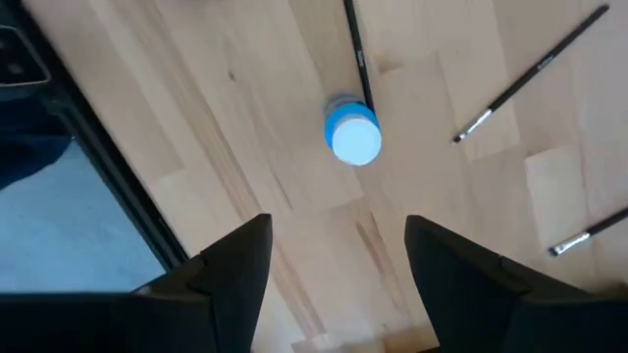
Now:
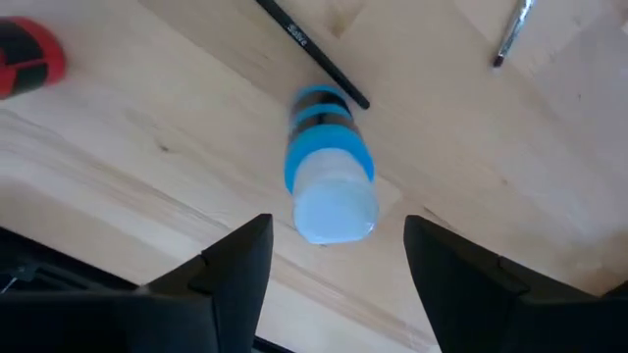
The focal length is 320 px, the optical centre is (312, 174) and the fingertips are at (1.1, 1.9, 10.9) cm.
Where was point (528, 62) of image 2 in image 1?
[472, 150]
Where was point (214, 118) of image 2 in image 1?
[278, 76]
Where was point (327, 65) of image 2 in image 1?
[366, 86]
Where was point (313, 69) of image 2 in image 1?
[356, 83]
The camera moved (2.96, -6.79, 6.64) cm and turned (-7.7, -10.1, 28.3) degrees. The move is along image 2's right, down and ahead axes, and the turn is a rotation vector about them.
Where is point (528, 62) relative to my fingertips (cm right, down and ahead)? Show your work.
In image 1: (472, 150)
Lens distortion: small
Without the rotation = (472, 150) rotated by (7.7, 10.1, -28.3) degrees = (508, 3)
Shift in y = 3 - 62 = -59 px
Pixels from centre = 3 - 174 = -171 px
Depth = (focal length · move down - pixels from centre · move ahead) / shift = (320 · (-6.79) - (-171) · 6.64) / (-59) = (-2172.8 - (-1135.44)) / (-59) = -1037.36 / (-59) = 17.6 cm
Right of the camera ≈ 12.1 cm
Down from the camera ≈ -6.2 cm
From the fingertips = (right, down, depth) - fingertips = (12.1, -6.2, 17.6) - (1.1, 1.9, 10.9) = (11.0, -8.1, 6.7) cm
Between the fingers? no
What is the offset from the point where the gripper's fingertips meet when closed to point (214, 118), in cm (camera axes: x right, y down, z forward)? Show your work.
In image 1: (278, 76)
Lens distortion: small
Without the rotation = (278, 76) rotated by (7.7, 10.1, -28.3) degrees = (278, 46)
Shift in y = 46 - 118 = -72 px
Pixels from centre = 46 - 174 = -128 px
Depth = (focal length · move down - pixels from centre · move ahead) / shift = (320 · (-6.79) - (-128) · 6.64) / (-72) = (-2172.8 - (-849.92)) / (-72) = -1322.88 / (-72) = 18.4 cm
Right of the camera = (x - centre x) · depth / focal length = (214 - 312) · 18.4 / 320 = -5.6 cm
Down from the camera = (y - centre y) · depth / focal length = (118 - 174) · 18.4 / 320 = -3.2 cm
From the fingertips = (right, down, depth) - fingertips = (-5.6, -3.2, 18.4) - (1.1, 1.9, 10.9) = (-6.7, -5.1, 7.5) cm
Between the fingers? no
